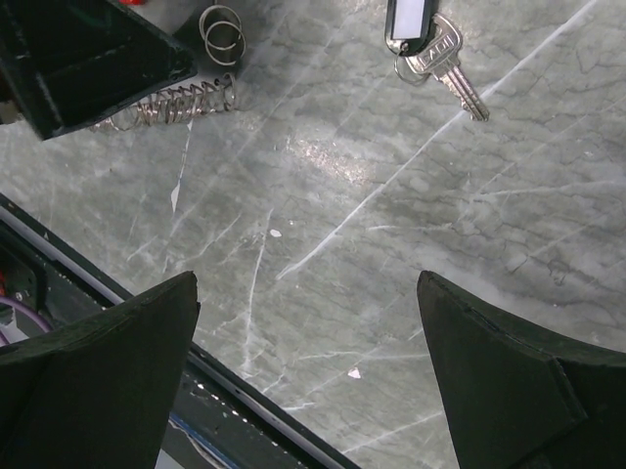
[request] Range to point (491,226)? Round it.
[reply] Roughly 19 centimetres
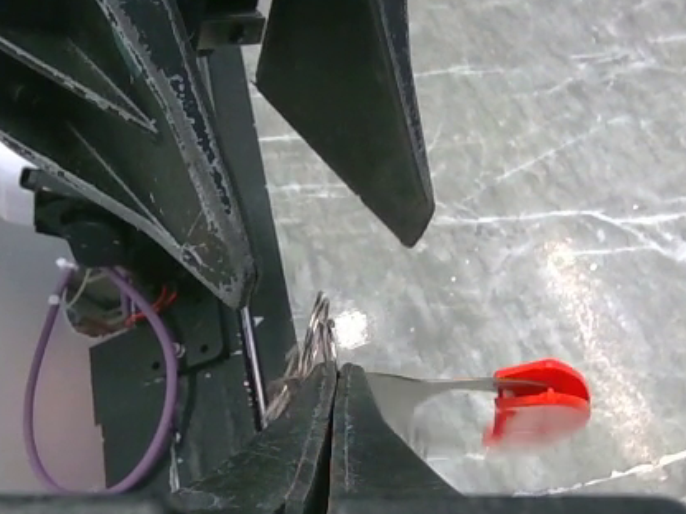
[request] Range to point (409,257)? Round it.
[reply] Roughly 46 centimetres
